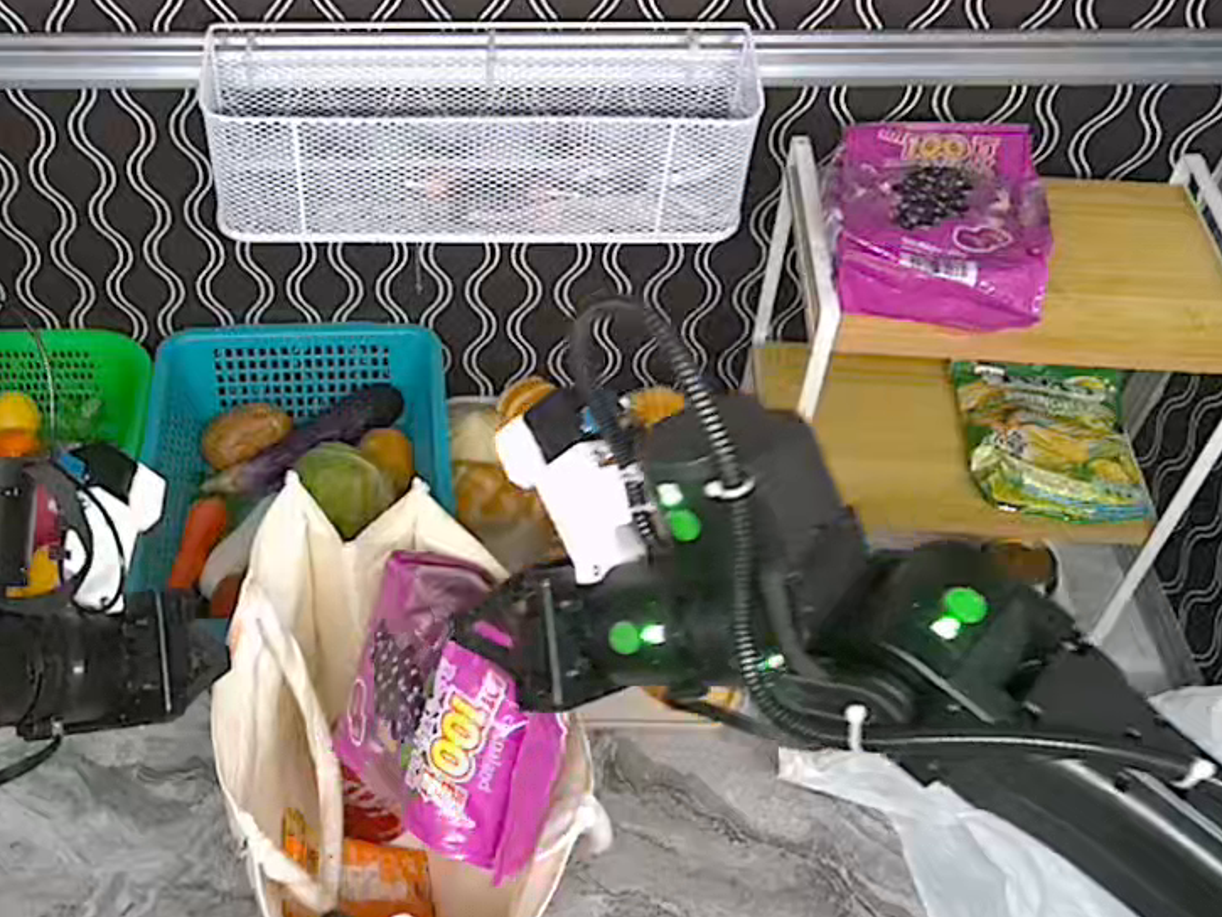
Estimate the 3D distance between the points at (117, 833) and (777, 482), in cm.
66.7
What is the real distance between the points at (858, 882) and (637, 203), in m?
0.530
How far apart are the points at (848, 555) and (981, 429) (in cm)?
54.7
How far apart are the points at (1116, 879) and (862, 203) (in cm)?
52.6
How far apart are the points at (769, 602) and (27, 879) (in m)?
0.670
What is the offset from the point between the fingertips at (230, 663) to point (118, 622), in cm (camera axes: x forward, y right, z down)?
-9.0, -4.1, -2.7
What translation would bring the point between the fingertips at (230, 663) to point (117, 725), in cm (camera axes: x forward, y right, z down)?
-9.1, -4.1, 2.4
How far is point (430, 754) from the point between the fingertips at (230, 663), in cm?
13.4
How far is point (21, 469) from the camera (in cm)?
56.1
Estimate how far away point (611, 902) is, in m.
0.934
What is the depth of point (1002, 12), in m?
0.947
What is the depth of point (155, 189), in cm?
107.5
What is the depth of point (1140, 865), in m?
0.442
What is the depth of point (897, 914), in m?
0.927
